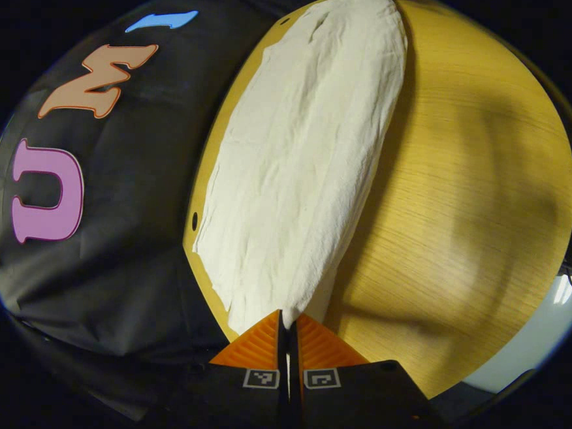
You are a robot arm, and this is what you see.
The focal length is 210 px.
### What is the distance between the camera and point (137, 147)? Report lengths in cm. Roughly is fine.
44 centimetres

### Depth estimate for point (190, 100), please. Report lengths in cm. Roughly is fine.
49 centimetres

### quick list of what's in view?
White folded cloth, wood-grain surface, black covering, colored letters, gripper fingers

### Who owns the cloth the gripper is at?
Can't tell who owns it from the photo.

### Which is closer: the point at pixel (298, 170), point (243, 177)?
The point at pixel (298, 170)

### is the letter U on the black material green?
No, the U is purple.

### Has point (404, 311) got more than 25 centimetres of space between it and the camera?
No

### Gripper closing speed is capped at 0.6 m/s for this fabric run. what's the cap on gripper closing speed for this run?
0.6 m/s

